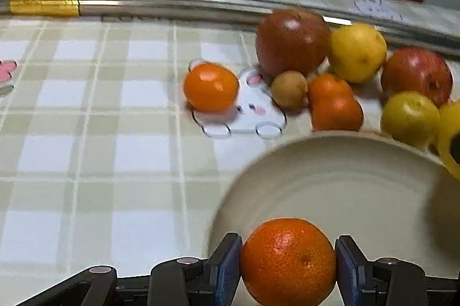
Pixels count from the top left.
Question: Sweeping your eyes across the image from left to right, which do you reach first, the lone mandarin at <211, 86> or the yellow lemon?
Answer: the lone mandarin

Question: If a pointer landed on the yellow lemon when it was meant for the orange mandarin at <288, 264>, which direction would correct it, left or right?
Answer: left

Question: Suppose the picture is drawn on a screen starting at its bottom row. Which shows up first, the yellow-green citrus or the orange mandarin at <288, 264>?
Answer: the orange mandarin

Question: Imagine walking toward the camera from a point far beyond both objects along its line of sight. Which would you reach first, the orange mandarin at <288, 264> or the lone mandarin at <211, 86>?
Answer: the lone mandarin

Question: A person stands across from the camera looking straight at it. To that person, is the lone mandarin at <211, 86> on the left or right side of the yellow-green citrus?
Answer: right

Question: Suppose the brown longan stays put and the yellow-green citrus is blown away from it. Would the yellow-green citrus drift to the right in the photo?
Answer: yes

